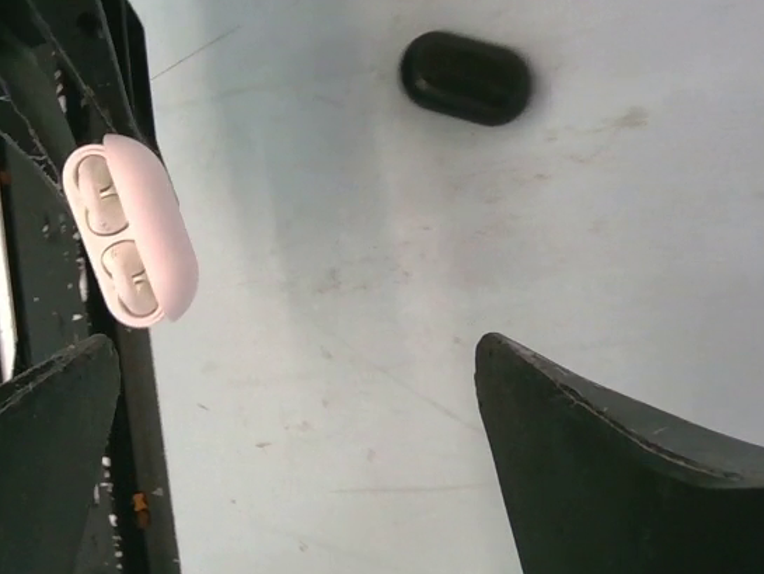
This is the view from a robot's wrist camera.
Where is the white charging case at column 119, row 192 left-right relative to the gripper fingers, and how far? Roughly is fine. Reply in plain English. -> Around 58mm left.
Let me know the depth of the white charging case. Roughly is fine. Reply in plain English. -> Approximately 201mm.
